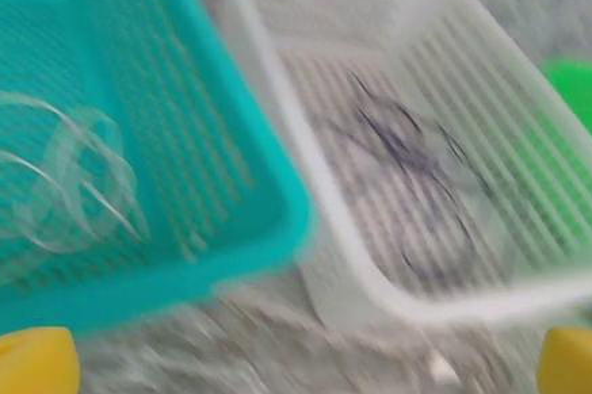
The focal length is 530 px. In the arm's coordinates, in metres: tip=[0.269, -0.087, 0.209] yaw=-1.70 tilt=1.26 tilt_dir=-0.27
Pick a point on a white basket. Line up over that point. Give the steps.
White basket: at (496, 299)
Where the gripper would land: below the picture
Error right in the picture ≈ 0.139 m
Error up in the picture ≈ 0.091 m
Picture right, in the arm's axes = (cos(yaw), sin(yaw)) = (cos(-1.70), sin(-1.70)) = (-0.129, -0.992)
Picture up, in the arm's axes = (-sin(yaw), cos(yaw)) = (0.992, -0.129)
Move = error right × picture right + error up × picture up = 0.139 × (-0.129, -0.992) + 0.091 × (0.992, -0.129) = (0.072, -0.150) m
New position = tip + move = (0.269, -0.087) + (0.072, -0.150) = (0.341, -0.237) m
Length of the move = √(0.072² + (-0.150)²) = 0.166 m
Already lined up (within 0.02 m)? 0.166 ≥ 0.02, so no
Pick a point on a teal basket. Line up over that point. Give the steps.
Teal basket: at (279, 205)
Where the gripper would land: below the picture
Error right in the picture ≈ 0.028 m
Error up in the picture ≈ 0.118 m
Picture right, in the arm's axes = (cos(yaw), sin(yaw)) = (cos(-1.70), sin(-1.70)) = (-0.129, -0.992)
Picture up, in the arm's axes = (-sin(yaw), cos(yaw)) = (0.992, -0.129)
Move = error right × picture right + error up × picture up = 0.028 × (-0.129, -0.992) + 0.118 × (0.992, -0.129) = (0.113, -0.043) m
New position = tip + move = (0.269, -0.087) + (0.113, -0.043) = (0.382, -0.130) m
Length of the move = √(0.113² + (-0.043)²) = 0.121 m
Already lined up (within 0.02 m)? 0.121 ≥ 0.02, so no
